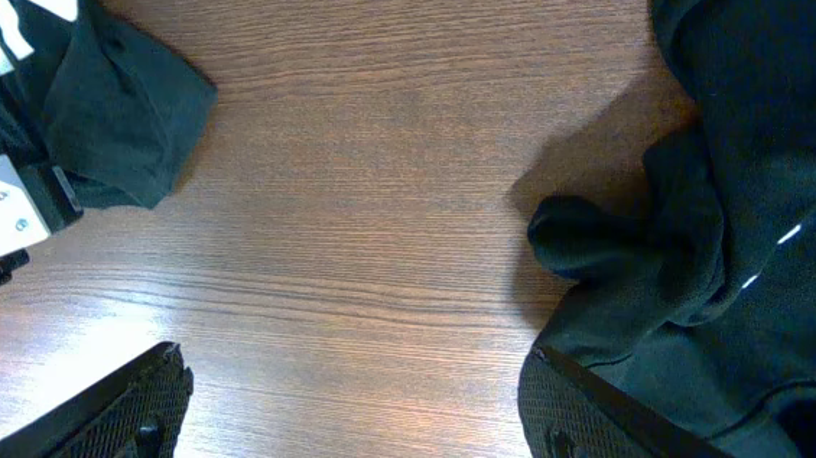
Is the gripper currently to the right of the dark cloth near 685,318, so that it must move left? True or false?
False.
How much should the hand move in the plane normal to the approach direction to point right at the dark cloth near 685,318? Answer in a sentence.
The sideways and vertical offset from the gripper's axis to the dark cloth near 685,318 is 16.4 cm right and 7.9 cm down.
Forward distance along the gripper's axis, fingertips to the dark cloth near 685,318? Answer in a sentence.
The dark cloth near 685,318 lies ahead of the gripper tips, along the gripper axis, by 11.3 cm.
